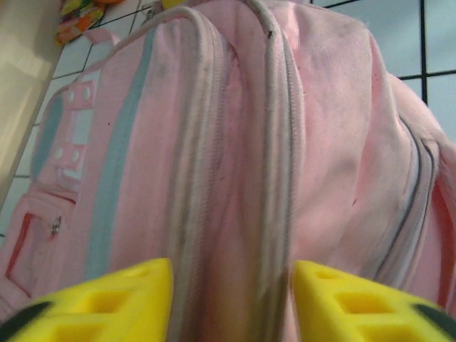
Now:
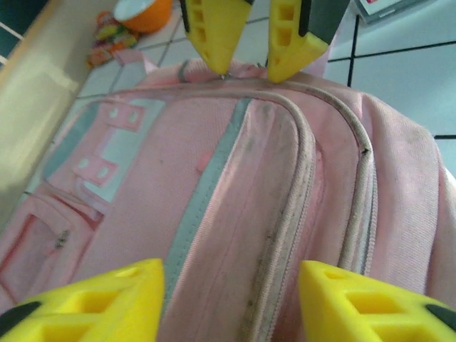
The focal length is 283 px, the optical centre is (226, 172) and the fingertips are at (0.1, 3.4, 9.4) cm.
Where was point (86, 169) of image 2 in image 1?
[62, 158]
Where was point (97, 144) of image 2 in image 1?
[66, 132]
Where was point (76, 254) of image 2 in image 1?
[68, 234]
